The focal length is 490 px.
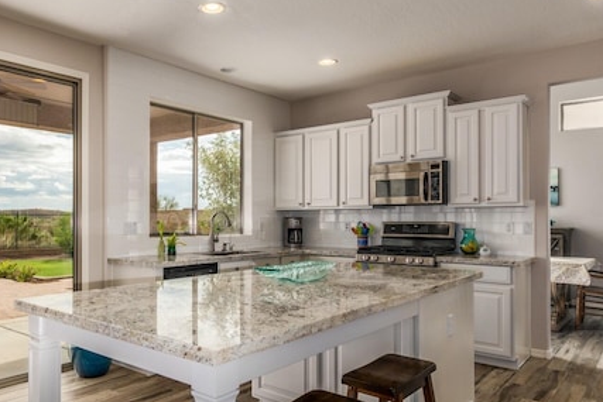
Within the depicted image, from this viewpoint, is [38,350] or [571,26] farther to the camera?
[571,26]

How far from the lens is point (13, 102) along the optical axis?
344 centimetres

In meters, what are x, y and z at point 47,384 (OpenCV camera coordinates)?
(-0.93, 0.67, 1.66)

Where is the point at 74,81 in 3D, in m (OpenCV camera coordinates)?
(-1.86, -0.98, 3.81)

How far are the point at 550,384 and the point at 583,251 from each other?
3.86 metres

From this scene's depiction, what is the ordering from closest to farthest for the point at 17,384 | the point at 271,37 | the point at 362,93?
the point at 17,384 → the point at 271,37 → the point at 362,93

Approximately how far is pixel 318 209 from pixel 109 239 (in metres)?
2.57

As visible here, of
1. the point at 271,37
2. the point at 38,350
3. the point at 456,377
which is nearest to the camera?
the point at 38,350

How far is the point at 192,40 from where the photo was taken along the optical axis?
3869 mm

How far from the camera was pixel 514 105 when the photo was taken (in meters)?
4.33

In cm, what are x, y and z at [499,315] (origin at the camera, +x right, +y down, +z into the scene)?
(157, 92, 412)

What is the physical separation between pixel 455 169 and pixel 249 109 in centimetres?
227

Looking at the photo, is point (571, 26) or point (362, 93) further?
point (362, 93)

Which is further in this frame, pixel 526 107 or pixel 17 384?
pixel 526 107

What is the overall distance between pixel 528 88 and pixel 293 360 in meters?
3.91

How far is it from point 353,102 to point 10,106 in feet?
11.6

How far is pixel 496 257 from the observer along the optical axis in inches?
178

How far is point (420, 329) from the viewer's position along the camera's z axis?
240cm

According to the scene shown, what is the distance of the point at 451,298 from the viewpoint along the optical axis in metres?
2.73

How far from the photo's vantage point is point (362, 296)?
197 cm

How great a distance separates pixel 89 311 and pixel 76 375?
93.2 inches

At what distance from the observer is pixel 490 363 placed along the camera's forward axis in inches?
166

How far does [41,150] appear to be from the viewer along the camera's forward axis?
359cm
